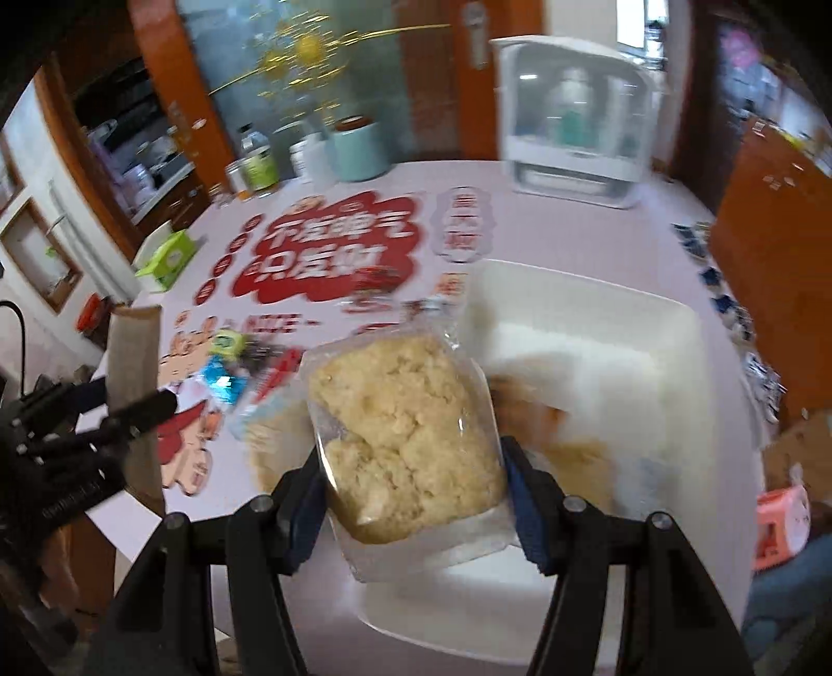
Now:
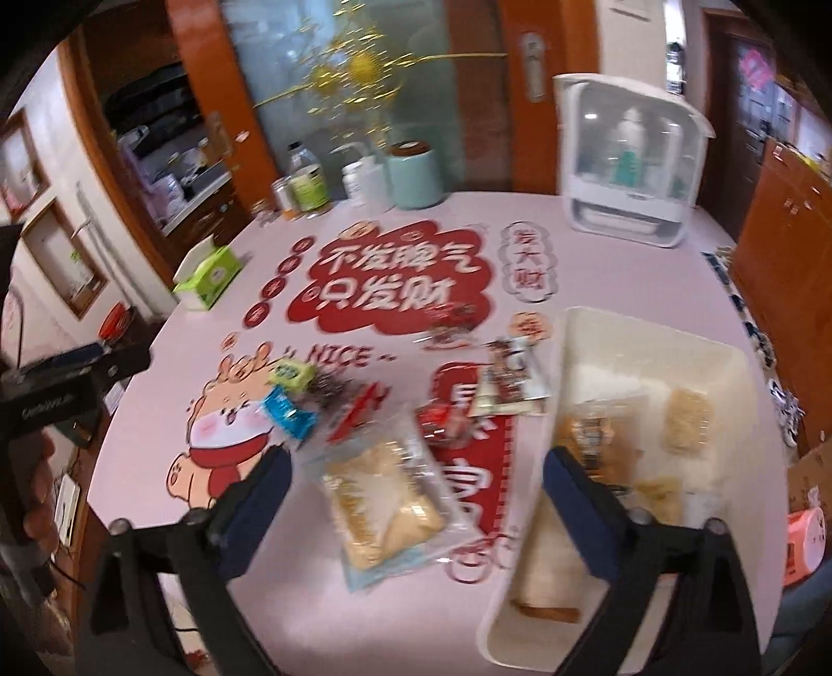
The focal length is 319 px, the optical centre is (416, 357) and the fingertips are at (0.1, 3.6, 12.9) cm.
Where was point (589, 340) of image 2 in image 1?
[505, 295]
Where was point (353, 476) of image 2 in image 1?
[268, 434]
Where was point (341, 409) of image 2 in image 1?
[266, 373]
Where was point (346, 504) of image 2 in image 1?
[260, 461]
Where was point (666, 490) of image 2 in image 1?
[593, 455]
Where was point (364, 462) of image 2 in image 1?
[278, 421]
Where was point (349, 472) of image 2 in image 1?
[265, 431]
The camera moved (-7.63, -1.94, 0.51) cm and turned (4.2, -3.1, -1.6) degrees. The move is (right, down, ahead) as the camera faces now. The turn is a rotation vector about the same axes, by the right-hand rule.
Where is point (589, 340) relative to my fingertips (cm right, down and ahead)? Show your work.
Same point in image 1: (505, 295)
Lens distortion: too large to triangulate
Depth by eye ≈ 30.9 cm
Right of the camera ≈ 18.8 cm
Down from the camera ≈ -1.9 cm
From the fingertips = (right, down, depth) − fingertips = (18.8, -1.9, 30.9) − (0.1, 3.6, 12.9) = (18.7, -5.5, 18.0) cm
Between the fingers? no
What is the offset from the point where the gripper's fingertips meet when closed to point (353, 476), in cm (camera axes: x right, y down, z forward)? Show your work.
Same point in image 1: (268, 434)
Lens distortion: too large to triangulate
Depth by eye ≈ 28.5 cm
Right of the camera ≈ -6.0 cm
Down from the camera ≈ 11.3 cm
From the fingertips = (right, down, depth) − fingertips = (-6.0, 11.3, 28.5) − (0.1, 3.6, 12.9) = (-6.1, 7.7, 15.6) cm
Between the fingers? no
